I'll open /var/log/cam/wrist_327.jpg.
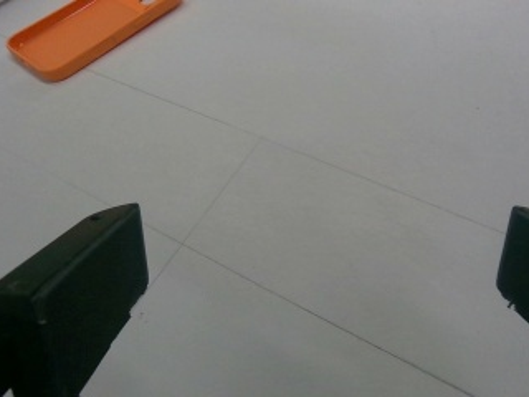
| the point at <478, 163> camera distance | 22.9 cm |
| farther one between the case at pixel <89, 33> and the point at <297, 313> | the case at pixel <89, 33> |
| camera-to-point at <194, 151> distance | 25.4 cm |
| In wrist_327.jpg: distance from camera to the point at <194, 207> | 23.0 cm |
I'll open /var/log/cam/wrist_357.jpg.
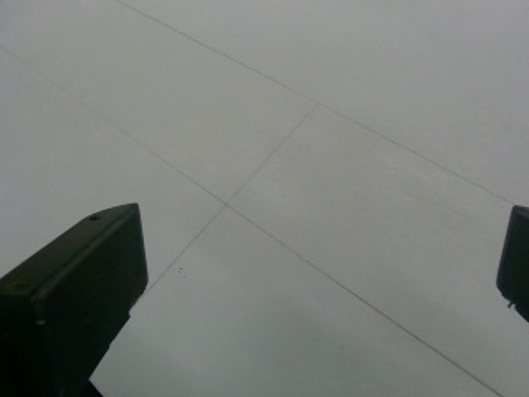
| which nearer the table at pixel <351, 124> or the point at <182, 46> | the table at pixel <351, 124> |
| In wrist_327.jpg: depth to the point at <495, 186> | 21.8 cm |
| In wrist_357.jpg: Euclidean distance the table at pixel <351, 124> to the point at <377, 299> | 11.0 cm |
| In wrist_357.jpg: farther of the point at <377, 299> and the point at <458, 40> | the point at <458, 40> |
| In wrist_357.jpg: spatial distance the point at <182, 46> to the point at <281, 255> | 18.5 cm |
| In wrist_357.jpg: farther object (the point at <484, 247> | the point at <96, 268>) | the point at <484, 247> |
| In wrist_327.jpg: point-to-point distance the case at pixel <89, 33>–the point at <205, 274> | 26.5 cm |
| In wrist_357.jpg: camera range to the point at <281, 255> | 19.3 cm |
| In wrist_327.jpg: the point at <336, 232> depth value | 21.1 cm |
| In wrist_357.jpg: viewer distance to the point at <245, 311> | 18.2 cm |
